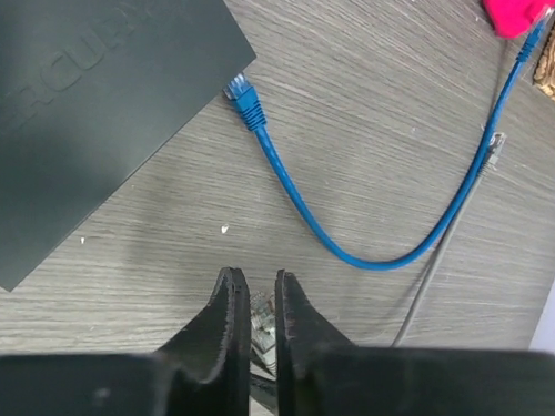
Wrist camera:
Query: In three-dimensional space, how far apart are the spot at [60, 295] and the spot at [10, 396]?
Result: approx 20.5 centimetres
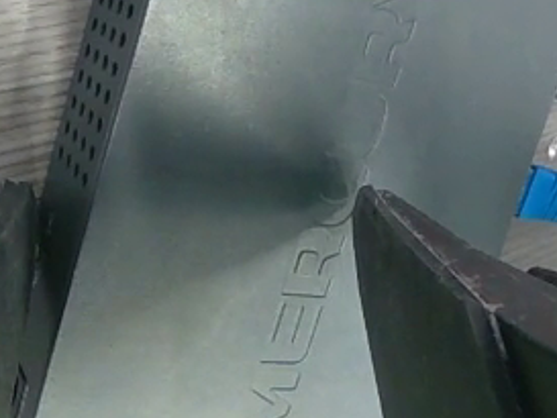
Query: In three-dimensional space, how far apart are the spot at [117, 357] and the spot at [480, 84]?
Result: approx 8.8 centimetres
